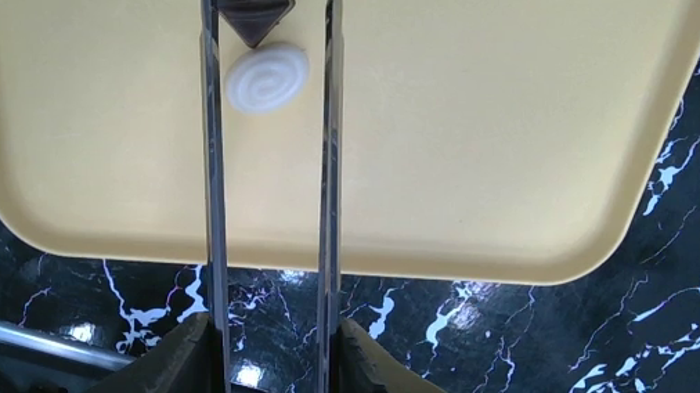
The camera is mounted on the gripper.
The gap between the jaw tips and the cream-white round chocolate is about 12.3 centimetres.
